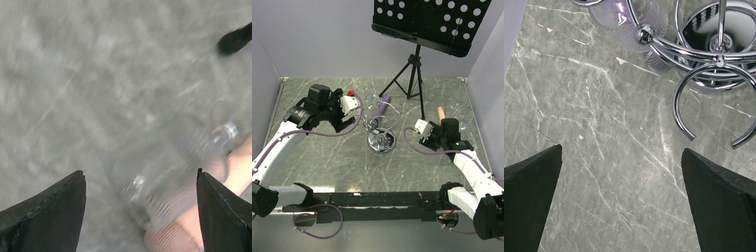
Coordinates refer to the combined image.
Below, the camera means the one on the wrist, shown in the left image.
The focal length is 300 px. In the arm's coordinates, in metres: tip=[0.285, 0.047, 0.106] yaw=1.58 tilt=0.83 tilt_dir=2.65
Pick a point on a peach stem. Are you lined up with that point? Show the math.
Peach stem: at (248, 168)
Going straight down, the gripper lands at: (88, 147)
Offset right in the picture: about 0.142 m
Offset up in the picture: about -0.027 m
Picture right, in the arm's axes = (cos(yaw), sin(yaw)) = (cos(1.58), sin(1.58)) = (-0.009, 1.000)
Picture up, in the arm's axes = (-sin(yaw), cos(yaw)) = (-1.000, -0.009)
Move = offset right * picture right + offset up * picture up = 0.142 * (-0.009, 1.000) + (-0.027) * (-1.000, -0.009) = (0.026, 0.142) m
Goal = tip + move = (0.285, 0.047) + (0.026, 0.142) = (0.311, 0.189) m
Length of the move = sqrt(0.026^2 + 0.142^2) = 0.144 m
Lined up (within 0.02 m)? 0.144 >= 0.02, so no
